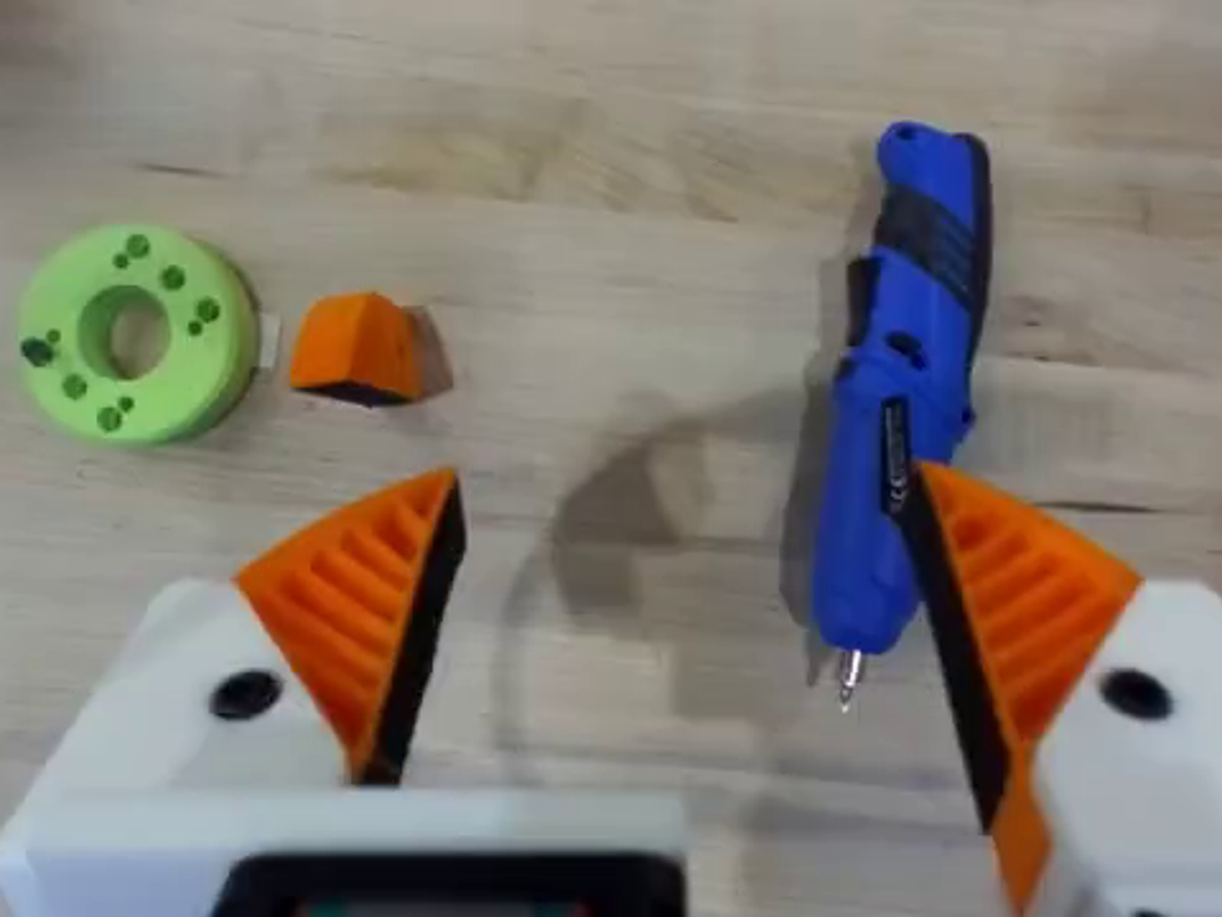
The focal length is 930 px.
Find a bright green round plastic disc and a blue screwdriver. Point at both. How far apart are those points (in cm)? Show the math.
Bright green round plastic disc: at (123, 266), depth ≈ 37.3 cm
Blue screwdriver: at (920, 281), depth ≈ 35.2 cm
Difference across the image ≈ 31.4 cm
Depth difference = 37.3 − 35.2 = 2.1 cm
Distance = √(difference across the image² + depth difference²) = √(31.4² + 2.1²) = 31.5 cm
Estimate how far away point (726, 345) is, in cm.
38.9
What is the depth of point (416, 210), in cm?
39.1
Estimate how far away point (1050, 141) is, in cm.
39.2
